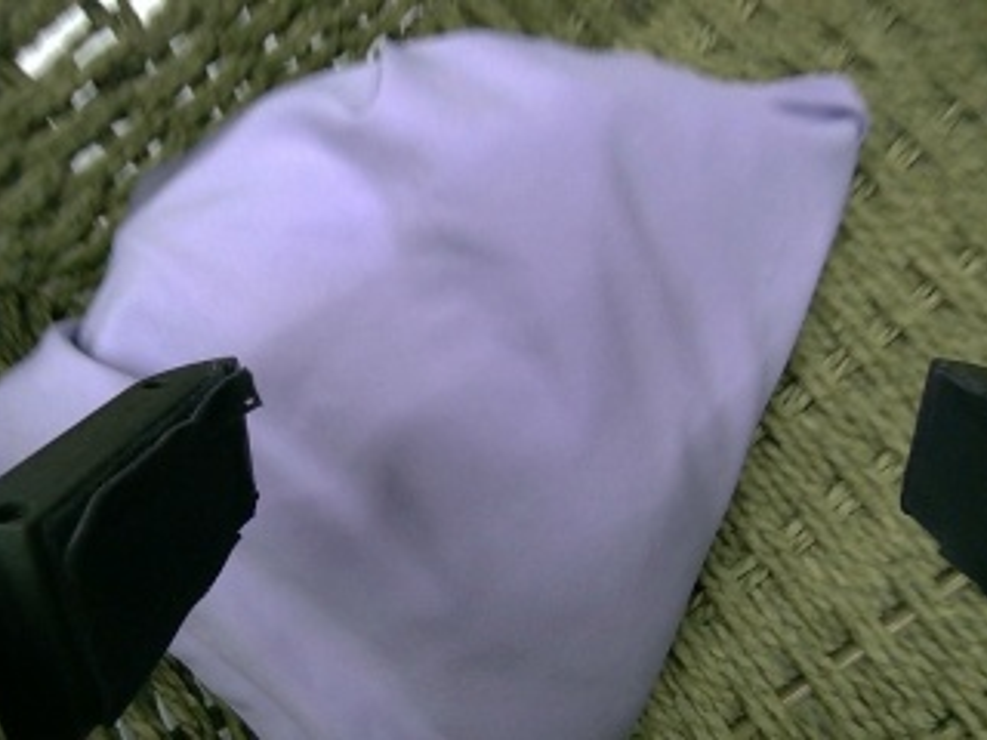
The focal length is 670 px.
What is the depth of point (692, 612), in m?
0.145
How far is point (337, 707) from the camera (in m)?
0.112
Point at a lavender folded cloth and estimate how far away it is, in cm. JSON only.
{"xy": [491, 371], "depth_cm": 11.0}
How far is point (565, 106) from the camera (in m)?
0.117
